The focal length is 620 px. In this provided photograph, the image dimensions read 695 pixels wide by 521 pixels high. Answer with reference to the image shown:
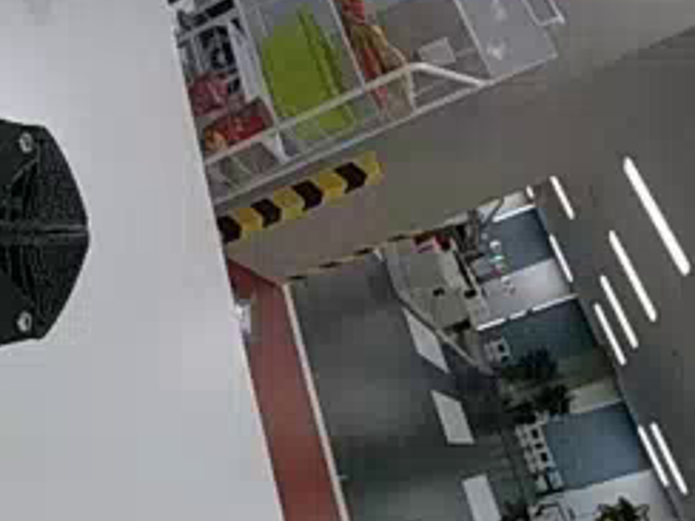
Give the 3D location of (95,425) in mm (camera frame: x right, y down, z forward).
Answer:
(-153, 100, 368)

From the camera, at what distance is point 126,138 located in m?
0.54

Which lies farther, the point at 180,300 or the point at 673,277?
the point at 673,277

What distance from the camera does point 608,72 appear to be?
7.463 feet

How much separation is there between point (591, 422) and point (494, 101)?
11.58 metres

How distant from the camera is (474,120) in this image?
234.7 centimetres

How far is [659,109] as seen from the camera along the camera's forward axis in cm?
263.5

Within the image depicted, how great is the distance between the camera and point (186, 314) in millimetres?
524

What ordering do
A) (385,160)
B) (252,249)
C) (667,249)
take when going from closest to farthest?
(385,160)
(252,249)
(667,249)

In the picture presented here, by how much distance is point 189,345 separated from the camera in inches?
20.04

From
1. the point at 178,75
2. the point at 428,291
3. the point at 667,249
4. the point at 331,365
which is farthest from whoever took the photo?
the point at 428,291

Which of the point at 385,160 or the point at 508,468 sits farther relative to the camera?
the point at 508,468

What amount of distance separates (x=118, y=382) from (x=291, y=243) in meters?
2.46

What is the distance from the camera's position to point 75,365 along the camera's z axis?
37.1 cm

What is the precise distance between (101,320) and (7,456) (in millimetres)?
126

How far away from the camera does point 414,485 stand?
4.56 meters

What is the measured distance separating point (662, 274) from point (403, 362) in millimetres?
3111

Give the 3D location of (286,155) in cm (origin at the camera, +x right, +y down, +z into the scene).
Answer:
(-19.8, -33.7, 195.0)

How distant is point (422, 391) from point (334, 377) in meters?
2.65

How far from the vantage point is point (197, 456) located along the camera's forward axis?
1.512 feet

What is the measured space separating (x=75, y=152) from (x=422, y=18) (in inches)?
91.95

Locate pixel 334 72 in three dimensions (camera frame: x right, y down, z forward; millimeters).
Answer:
(-41, -566, 1834)

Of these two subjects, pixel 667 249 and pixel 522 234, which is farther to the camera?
pixel 522 234
